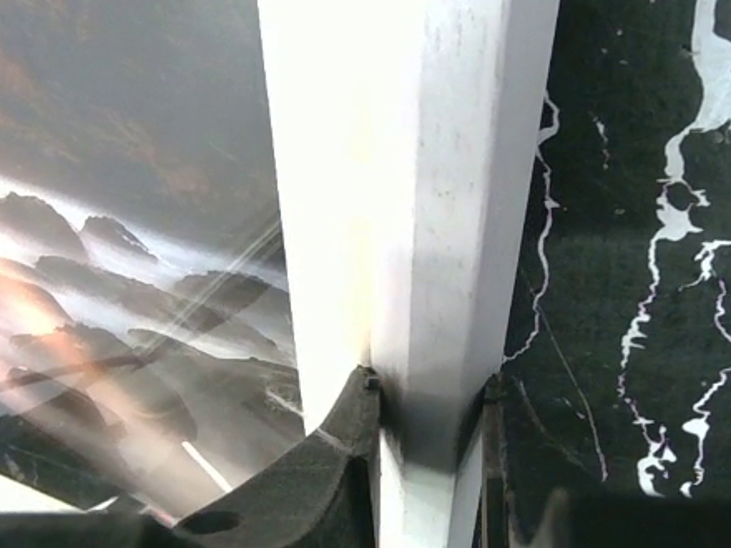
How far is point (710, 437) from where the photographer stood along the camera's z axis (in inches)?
7.60

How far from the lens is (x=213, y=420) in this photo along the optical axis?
24.1 centimetres

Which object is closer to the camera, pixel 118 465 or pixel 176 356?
pixel 176 356

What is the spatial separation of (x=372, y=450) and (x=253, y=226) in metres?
0.092

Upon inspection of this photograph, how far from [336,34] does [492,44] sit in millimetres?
31

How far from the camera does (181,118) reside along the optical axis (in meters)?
0.168

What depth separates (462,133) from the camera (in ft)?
0.342

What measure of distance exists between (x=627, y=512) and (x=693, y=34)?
0.127 m

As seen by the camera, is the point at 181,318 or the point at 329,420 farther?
the point at 181,318

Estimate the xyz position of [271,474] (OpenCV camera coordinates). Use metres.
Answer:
(-0.011, 0.025, 0.092)

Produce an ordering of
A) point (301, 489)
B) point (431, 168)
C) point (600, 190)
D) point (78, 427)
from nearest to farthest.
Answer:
point (301, 489)
point (431, 168)
point (600, 190)
point (78, 427)

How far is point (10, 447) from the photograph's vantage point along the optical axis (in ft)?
1.023

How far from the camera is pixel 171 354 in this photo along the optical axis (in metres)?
0.226

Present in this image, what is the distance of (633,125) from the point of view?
0.148 m

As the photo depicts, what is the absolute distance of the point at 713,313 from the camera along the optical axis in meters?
0.168

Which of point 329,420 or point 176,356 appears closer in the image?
point 329,420

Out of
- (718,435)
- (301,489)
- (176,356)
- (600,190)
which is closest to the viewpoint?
(301,489)

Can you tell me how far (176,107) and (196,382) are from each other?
95 millimetres

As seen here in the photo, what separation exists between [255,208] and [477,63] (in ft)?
0.288

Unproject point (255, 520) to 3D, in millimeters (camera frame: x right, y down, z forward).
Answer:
(-11, 25, 75)

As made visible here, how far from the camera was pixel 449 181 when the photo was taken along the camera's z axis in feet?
0.356

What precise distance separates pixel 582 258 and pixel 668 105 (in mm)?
44

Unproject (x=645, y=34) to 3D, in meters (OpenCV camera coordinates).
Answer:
(0.055, -0.047, 0.136)
